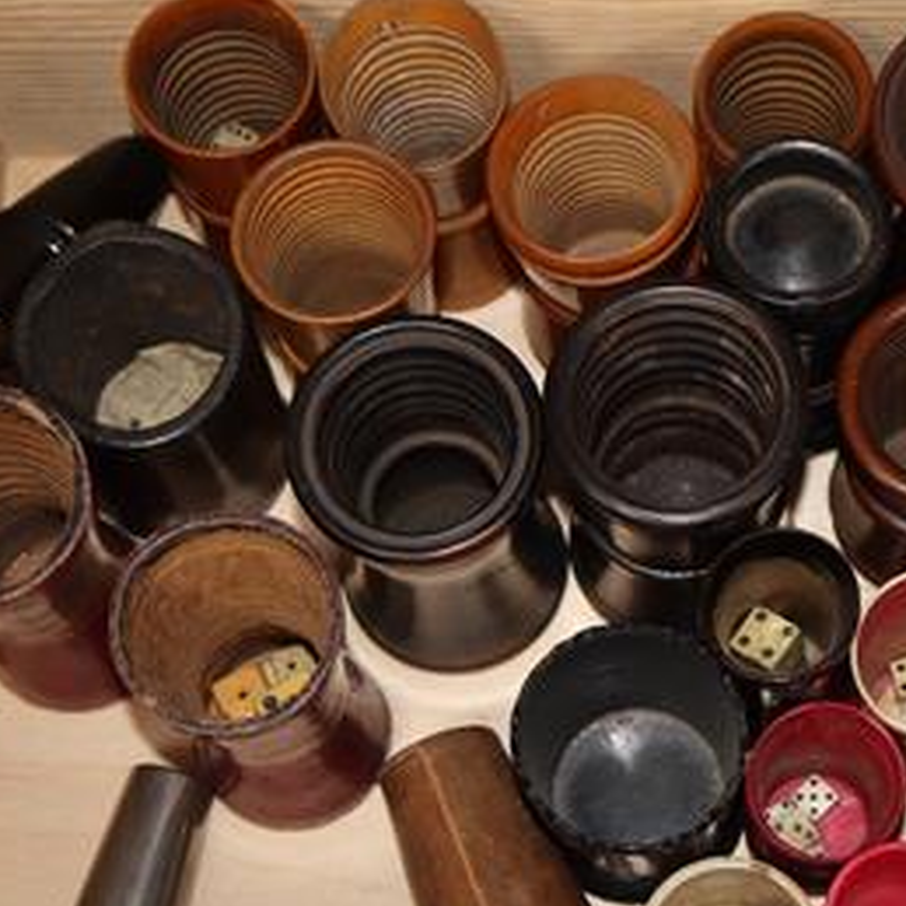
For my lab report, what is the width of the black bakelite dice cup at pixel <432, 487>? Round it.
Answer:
7 cm
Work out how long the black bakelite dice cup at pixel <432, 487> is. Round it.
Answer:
10 cm
